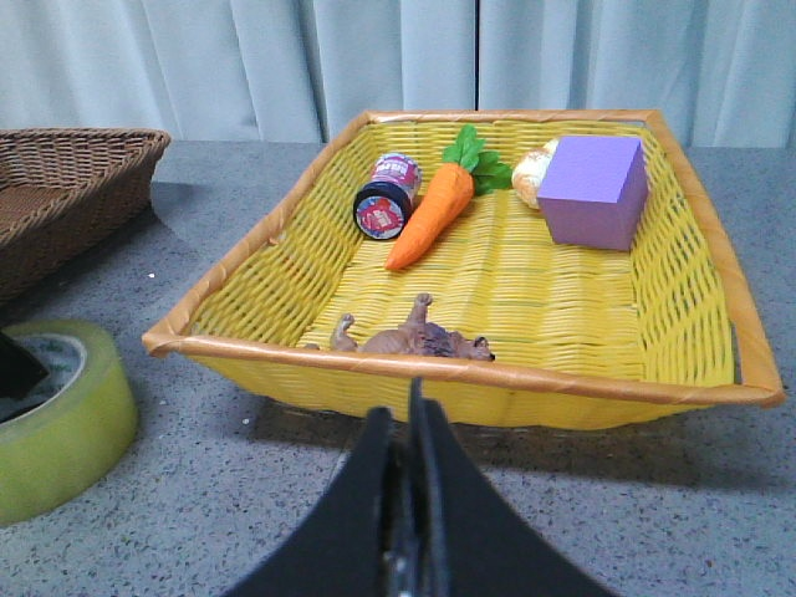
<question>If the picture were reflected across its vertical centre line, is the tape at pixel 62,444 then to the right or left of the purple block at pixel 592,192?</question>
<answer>right</answer>
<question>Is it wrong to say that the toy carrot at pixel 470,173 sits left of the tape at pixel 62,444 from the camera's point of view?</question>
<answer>yes</answer>
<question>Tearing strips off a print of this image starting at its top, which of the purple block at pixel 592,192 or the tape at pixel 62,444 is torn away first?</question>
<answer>the purple block</answer>
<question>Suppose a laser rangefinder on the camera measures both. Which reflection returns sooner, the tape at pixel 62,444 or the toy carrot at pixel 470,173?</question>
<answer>the tape</answer>
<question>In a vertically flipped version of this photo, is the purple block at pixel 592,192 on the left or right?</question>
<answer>right</answer>
